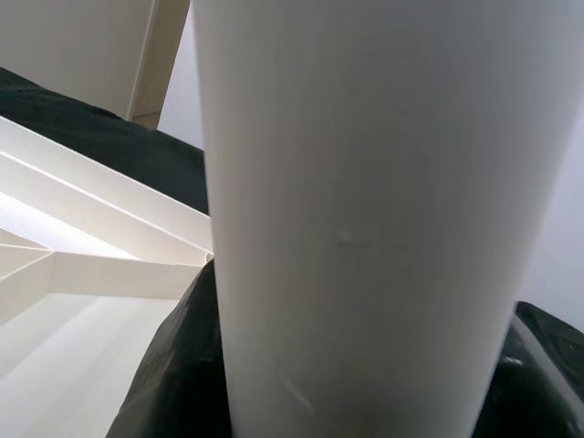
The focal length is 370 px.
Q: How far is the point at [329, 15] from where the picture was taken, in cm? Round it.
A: Depth: 4 cm.
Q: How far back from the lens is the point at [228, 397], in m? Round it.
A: 0.06 m from the camera.
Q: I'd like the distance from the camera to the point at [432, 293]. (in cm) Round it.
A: Around 5 cm.
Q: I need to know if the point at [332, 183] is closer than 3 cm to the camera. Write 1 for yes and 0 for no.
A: 0
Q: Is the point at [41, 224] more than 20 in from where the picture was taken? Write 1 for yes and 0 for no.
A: 0
